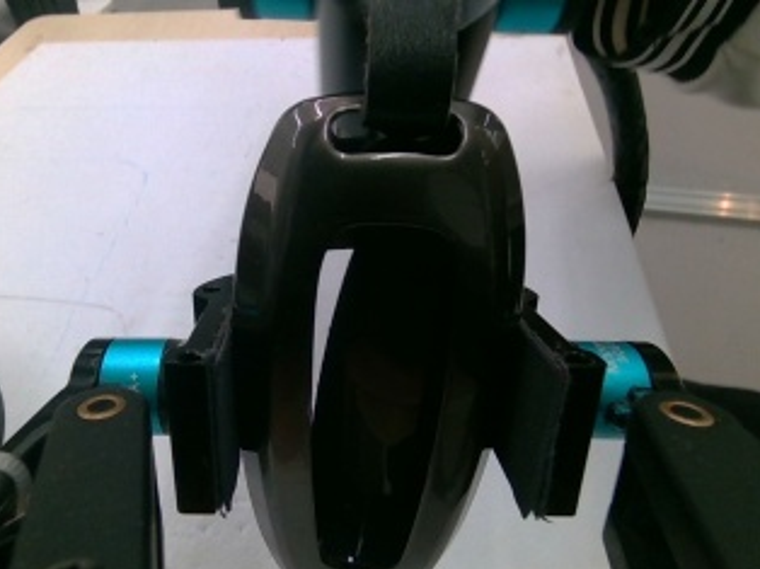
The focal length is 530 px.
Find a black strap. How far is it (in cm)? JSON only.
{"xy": [412, 61], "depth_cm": 7.0}
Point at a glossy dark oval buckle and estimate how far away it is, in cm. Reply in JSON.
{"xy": [279, 301], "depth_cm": 7.7}
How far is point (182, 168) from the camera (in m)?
0.37
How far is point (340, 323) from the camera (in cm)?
8.0
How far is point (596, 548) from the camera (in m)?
0.19
